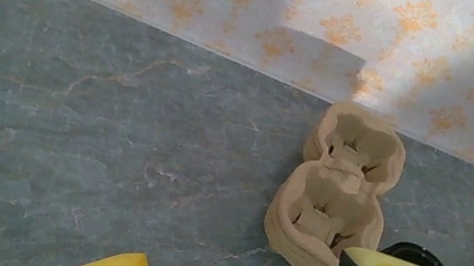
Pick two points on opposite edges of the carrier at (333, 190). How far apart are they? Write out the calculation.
Actual size ≈ 10.4 cm
Edges: (295, 168), (383, 220)
Size in the image = √((383 - 295)² + (220 - 168)²) = 102 px
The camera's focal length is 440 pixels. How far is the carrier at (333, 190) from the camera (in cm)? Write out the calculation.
Depth = focal length · actual size / size in the image = 440 · 10.4 / 102 = 44.9 cm
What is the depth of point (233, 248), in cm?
46.3
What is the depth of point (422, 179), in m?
0.621
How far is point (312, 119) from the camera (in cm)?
62.0
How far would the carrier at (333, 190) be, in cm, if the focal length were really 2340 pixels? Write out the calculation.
Depth = focal length · actual size / size in the image = 2340 · 10.4 / 102 = 238.6 cm
